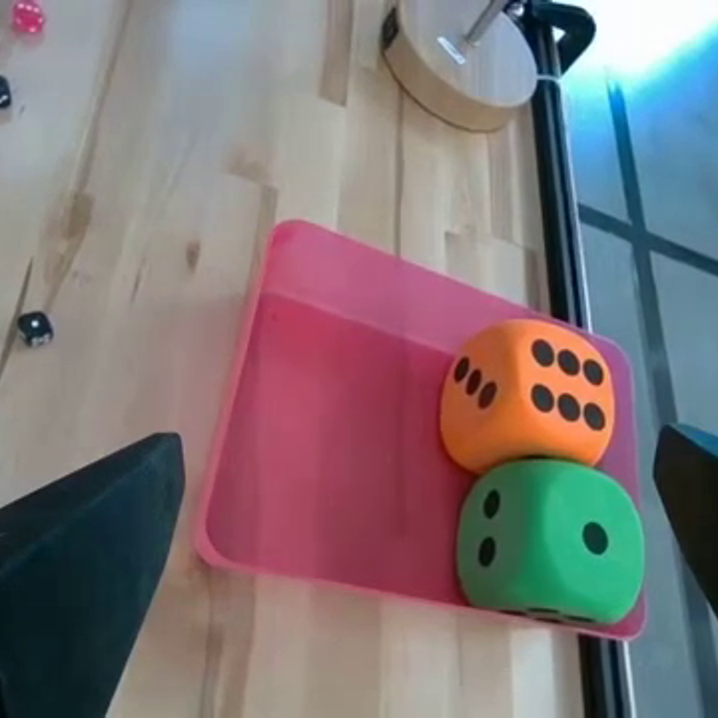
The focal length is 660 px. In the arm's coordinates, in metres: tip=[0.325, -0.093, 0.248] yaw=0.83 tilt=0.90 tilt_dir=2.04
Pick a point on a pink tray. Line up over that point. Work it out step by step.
Pink tray: pixel (334, 487)
Where the gripper would land: (185, 610)
Gap right in the image: about 0.077 m
Gap up in the image: about 0.070 m
Image right, in the arm's axes = (cos(yaw), sin(yaw)) = (cos(0.83), sin(0.83)) = (0.675, 0.738)
Image up, in the arm's axes = (-sin(yaw), cos(yaw)) = (-0.738, 0.675)
Move = gap right * image right + gap up * image up = 0.077 * (0.675, 0.738) + 0.070 * (-0.738, 0.675) = (0.000, 0.104) m
Target = tip + move = (0.325, -0.093) + (0.000, 0.104) = (0.325, 0.011) m
Distance to move = sqrt(0.000^2 + 0.104^2) = 0.104 m
Already lined up (within 0.02 m)? 0.104 >= 0.02, so no
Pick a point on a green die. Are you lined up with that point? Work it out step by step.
Green die: pixel (551, 527)
Where the gripper would land: (185, 610)
Gap right in the image: about 0.168 m
Gap up in the image: about 0.040 m
Image right, in the arm's axes = (cos(yaw), sin(yaw)) = (cos(0.83), sin(0.83)) = (0.675, 0.738)
Image up, in the arm's axes = (-sin(yaw), cos(yaw)) = (-0.738, 0.675)
Move = gap right * image right + gap up * image up = 0.168 * (0.675, 0.738) + 0.040 * (-0.738, 0.675) = (0.084, 0.151) m
Target = tip + move = (0.325, -0.093) + (0.084, 0.151) = (0.409, 0.058) m
Distance to move = sqrt(0.084^2 + 0.151^2) = 0.173 m
Lined up (within 0.02 m)? 0.173 >= 0.02, so no
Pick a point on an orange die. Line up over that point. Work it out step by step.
Orange die: pixel (529, 399)
Where the gripper would land: (185, 610)
Gap right in the image: about 0.161 m
Gap up in the image: about 0.110 m
Image right, in the arm's axes = (cos(yaw), sin(yaw)) = (cos(0.83), sin(0.83)) = (0.675, 0.738)
Image up, in the arm's axes = (-sin(yaw), cos(yaw)) = (-0.738, 0.675)
Move = gap right * image right + gap up * image up = 0.161 * (0.675, 0.738) + 0.110 * (-0.738, 0.675) = (0.027, 0.193) m
Target = tip + move = (0.325, -0.093) + (0.027, 0.193) = (0.352, 0.100) m
Distance to move = sqrt(0.027^2 + 0.193^2) = 0.195 m
Already lined up (within 0.02 m)? 0.195 >= 0.02, so no
